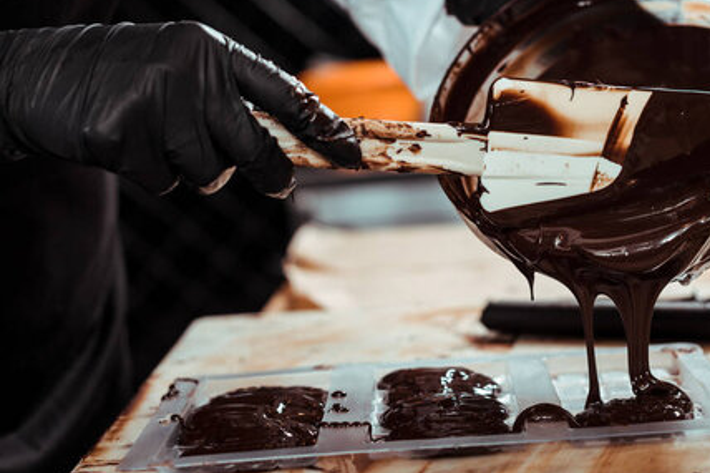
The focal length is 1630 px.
Q1. The wooden spatula handle at <393, 146> is how far from the surface at <385, 156>?
A1. roughly 0.005 m

Q2. Tell me how far into the scene the wooden spatula handle at <393, 146> sits, measured from the camera.
A2. roughly 0.688 m

Q3. how far is it the surface at <148, 45> to the surface at <150, 130>
A3. roughly 0.035 m

Q4. What's the depth to the surface at <689, 425>?
A4. roughly 0.695 m

